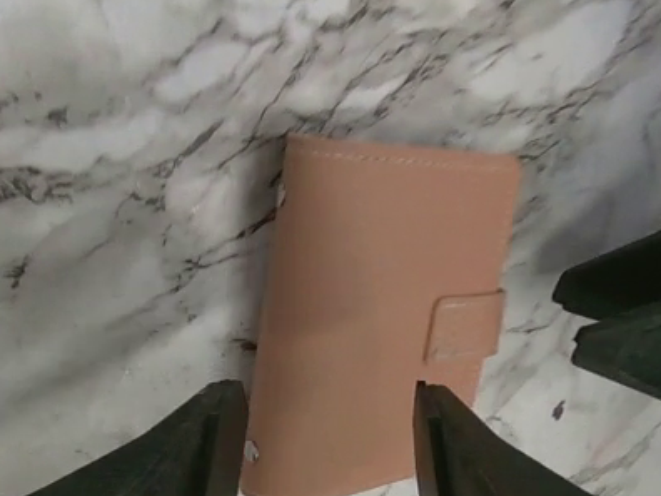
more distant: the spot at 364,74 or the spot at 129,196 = The spot at 364,74
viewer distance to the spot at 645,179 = 0.268 m
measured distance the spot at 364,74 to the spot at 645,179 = 0.147 m
